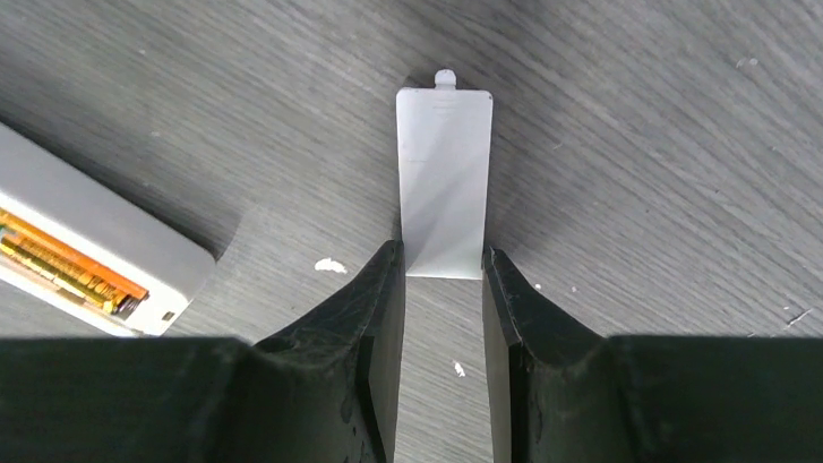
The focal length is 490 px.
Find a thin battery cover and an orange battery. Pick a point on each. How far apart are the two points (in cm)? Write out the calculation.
Thin battery cover: at (444, 116), depth ≈ 12.2 cm
Orange battery: at (3, 217), depth ≈ 13.1 cm
Offset in the image plane ≈ 12.2 cm
Depth offset = 13.1 - 12.2 = 0.9 cm
Straight-line distance = √(offset in the image plane² + depth offset²) = √(12.2² + 0.9²) = 12.2 cm
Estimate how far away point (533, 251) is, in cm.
15.2
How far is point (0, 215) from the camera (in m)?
0.13
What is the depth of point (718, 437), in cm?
3.0
